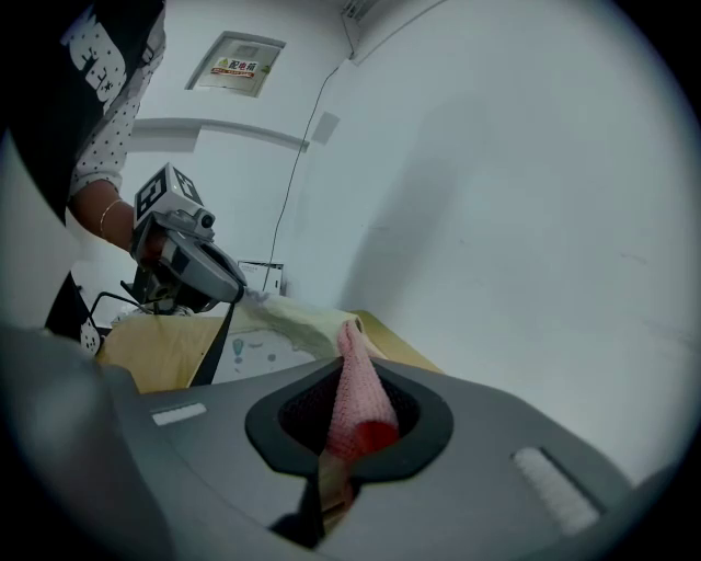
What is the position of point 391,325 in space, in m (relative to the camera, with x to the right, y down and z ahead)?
(0.101, 0.126, 0.413)

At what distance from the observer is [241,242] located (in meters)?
0.870

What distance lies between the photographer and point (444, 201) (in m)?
0.299

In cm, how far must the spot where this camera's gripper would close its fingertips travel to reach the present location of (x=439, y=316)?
27.0

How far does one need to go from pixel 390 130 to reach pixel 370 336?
0.614 metres

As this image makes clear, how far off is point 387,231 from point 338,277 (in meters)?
0.268

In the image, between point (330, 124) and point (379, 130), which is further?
point (330, 124)

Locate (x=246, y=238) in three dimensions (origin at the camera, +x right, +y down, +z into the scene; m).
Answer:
(-0.633, -0.235, 0.881)

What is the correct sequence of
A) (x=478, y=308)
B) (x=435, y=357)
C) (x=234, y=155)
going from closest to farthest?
(x=478, y=308)
(x=435, y=357)
(x=234, y=155)

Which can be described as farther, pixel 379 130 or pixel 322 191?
pixel 322 191

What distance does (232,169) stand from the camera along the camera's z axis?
2.308ft

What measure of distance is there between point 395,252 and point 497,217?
0.782ft

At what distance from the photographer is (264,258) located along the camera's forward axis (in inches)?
38.36

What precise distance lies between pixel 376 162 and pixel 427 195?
0.254 meters

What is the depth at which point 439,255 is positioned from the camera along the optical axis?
0.310m

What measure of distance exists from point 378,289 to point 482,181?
0.351m

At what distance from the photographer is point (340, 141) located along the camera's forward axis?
690mm

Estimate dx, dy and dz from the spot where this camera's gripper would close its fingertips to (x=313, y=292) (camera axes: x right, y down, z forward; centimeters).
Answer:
(-18.3, 1.9, 68.9)

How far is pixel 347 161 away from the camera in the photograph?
615 mm

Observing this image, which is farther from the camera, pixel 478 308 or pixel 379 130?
pixel 379 130

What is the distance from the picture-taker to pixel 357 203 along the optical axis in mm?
548

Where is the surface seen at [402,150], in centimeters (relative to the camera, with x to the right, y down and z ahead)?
(13.9, -35.4, 38.5)

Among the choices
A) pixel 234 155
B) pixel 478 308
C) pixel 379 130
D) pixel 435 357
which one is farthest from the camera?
pixel 234 155

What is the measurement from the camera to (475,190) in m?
0.242

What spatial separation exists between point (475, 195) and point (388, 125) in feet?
1.350

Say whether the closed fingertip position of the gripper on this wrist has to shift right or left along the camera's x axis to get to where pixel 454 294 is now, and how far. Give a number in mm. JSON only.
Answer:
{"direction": "right", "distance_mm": 198}

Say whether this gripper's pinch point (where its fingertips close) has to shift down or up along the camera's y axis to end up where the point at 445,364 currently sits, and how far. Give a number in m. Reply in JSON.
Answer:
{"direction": "down", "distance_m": 0.120}
